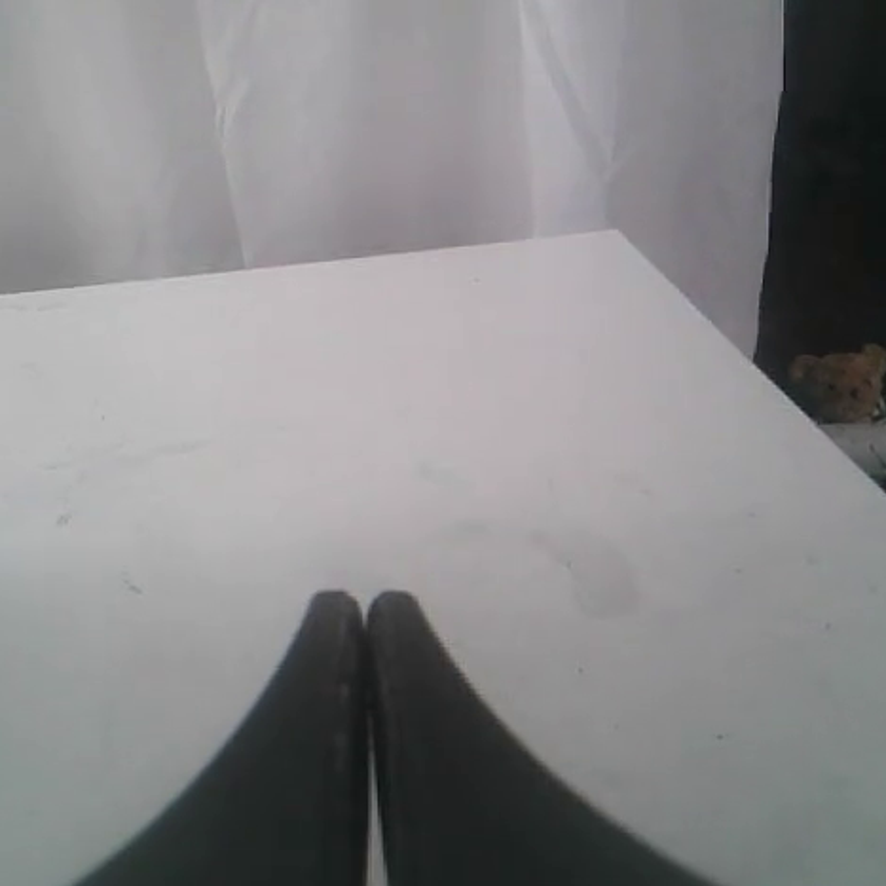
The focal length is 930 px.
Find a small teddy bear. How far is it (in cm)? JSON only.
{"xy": [837, 384], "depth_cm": 170.0}
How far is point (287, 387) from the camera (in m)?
0.57
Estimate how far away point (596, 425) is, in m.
0.50
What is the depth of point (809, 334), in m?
1.98
